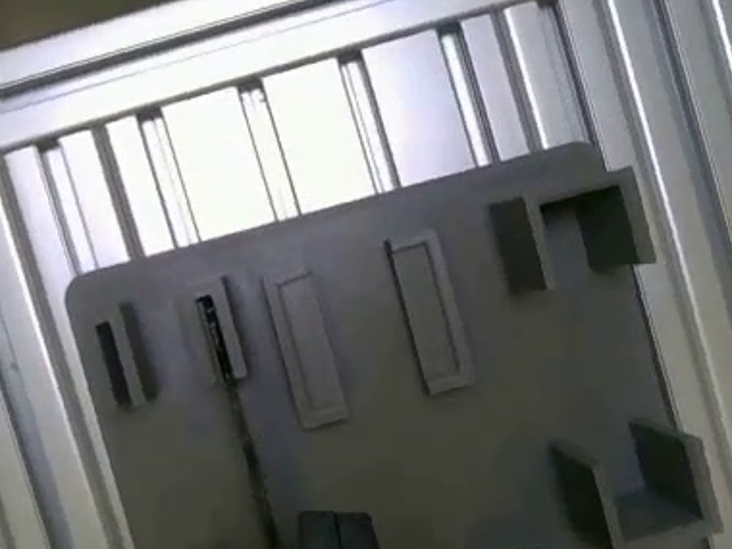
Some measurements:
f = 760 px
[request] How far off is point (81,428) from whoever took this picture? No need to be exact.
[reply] Around 28 centimeters.
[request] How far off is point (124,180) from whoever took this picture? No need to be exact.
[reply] Around 28 centimeters.
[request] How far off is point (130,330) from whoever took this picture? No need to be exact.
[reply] Around 25 centimeters.
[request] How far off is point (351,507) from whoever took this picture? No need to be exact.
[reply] Around 28 centimeters.
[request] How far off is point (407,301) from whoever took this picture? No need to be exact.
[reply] Around 28 centimeters.
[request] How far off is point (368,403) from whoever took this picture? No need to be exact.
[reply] Around 28 centimeters.
